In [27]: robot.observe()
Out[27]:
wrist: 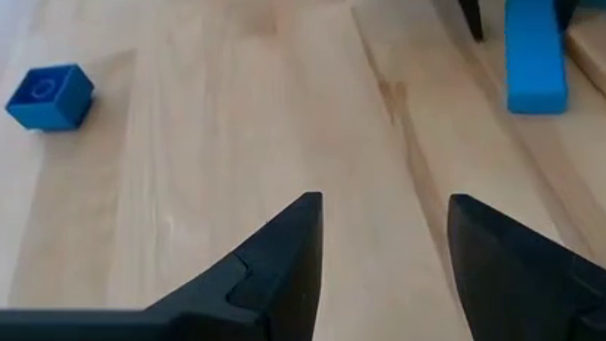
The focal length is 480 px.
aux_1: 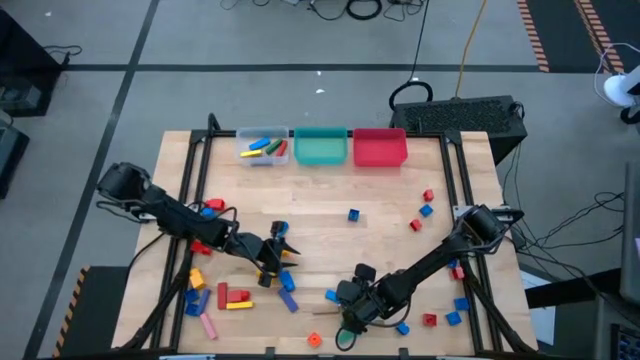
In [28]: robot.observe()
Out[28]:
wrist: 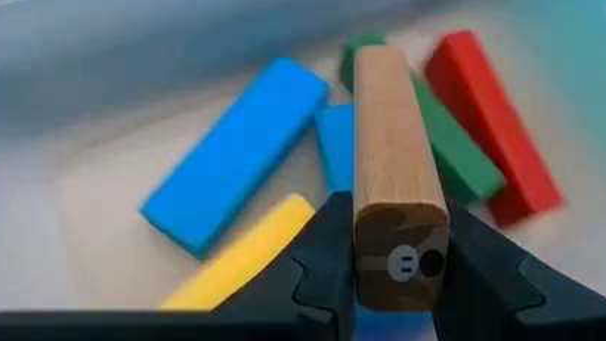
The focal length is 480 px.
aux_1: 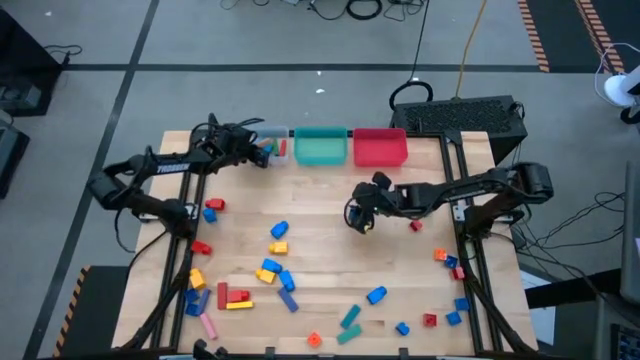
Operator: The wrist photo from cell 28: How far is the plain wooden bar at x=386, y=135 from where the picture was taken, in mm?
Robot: About 102 millimeters.
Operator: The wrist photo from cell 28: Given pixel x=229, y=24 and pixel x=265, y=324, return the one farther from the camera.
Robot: Pixel x=229, y=24.
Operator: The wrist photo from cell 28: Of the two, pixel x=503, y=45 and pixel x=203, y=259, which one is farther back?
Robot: Pixel x=503, y=45.
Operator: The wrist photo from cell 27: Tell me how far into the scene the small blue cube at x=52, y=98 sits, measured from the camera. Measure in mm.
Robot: About 276 millimeters.
